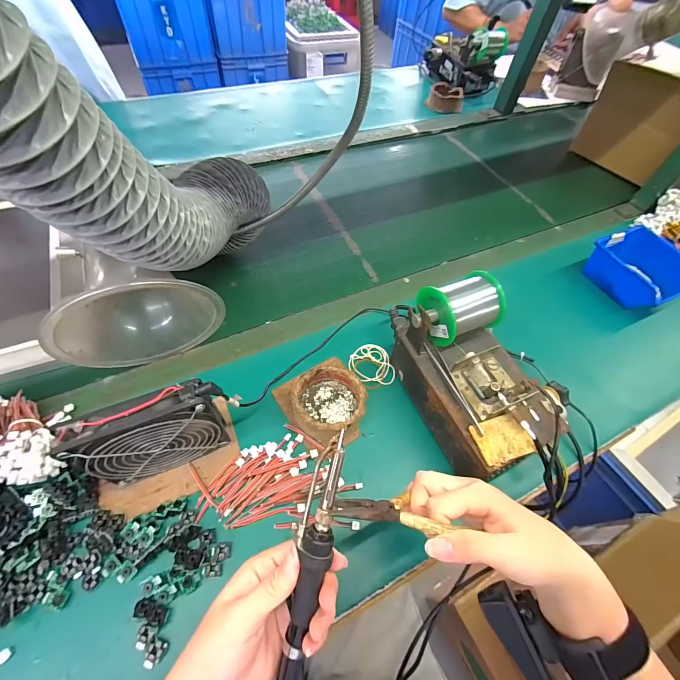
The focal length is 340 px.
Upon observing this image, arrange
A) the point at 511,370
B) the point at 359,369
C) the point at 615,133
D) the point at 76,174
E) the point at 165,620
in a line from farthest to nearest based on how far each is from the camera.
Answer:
the point at 615,133 → the point at 359,369 → the point at 511,370 → the point at 165,620 → the point at 76,174

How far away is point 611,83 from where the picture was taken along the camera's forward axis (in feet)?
2.340

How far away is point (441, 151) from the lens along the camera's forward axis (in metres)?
0.811

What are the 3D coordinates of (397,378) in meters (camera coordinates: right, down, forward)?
(0.077, 0.052, 0.454)

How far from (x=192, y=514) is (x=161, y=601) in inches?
2.81

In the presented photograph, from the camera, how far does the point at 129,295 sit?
1.293ft

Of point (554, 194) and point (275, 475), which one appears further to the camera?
point (554, 194)

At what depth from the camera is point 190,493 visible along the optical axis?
35.9cm

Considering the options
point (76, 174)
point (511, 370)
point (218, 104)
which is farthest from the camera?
point (218, 104)

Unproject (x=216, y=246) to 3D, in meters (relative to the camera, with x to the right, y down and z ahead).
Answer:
(-0.143, -0.107, 0.390)

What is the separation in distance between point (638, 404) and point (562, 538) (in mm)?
339

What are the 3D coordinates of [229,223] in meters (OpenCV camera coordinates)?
(-0.135, -0.142, 0.412)

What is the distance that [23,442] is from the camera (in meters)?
0.339

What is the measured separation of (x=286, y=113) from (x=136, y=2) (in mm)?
1618

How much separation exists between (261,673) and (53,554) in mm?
231

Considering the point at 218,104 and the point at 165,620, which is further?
the point at 218,104

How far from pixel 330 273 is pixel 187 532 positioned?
0.402 m

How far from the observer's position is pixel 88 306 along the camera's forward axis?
374mm

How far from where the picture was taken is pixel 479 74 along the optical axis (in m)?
0.956

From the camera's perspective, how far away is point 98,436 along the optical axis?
27.2 centimetres

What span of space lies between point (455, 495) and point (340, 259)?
42.6 centimetres

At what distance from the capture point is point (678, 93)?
0.637 m

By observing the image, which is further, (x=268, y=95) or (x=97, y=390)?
(x=268, y=95)
